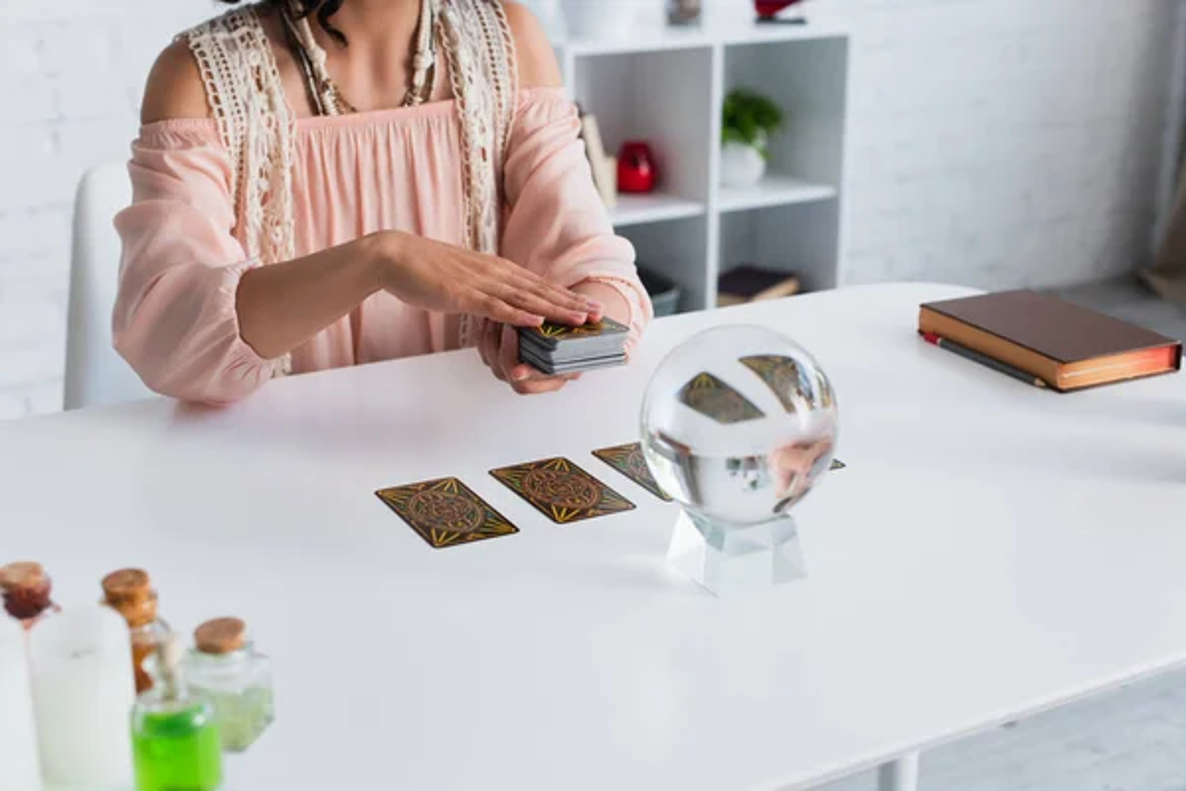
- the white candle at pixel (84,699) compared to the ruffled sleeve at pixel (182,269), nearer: the white candle
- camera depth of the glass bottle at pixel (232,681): 143 centimetres
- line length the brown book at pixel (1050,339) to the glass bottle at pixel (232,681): 94 centimetres
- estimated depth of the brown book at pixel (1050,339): 209 centimetres
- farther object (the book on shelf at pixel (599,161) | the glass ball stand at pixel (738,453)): the book on shelf
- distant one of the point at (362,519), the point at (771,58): the point at (771,58)
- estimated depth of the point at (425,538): 173 centimetres
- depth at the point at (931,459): 188 centimetres
